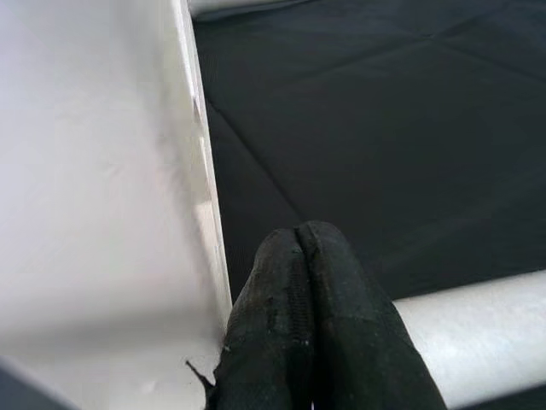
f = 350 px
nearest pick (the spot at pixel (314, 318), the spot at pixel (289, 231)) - The spot at pixel (314, 318).
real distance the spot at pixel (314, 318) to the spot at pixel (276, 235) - 2.7 cm.
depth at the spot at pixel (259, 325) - 6.1 cm.
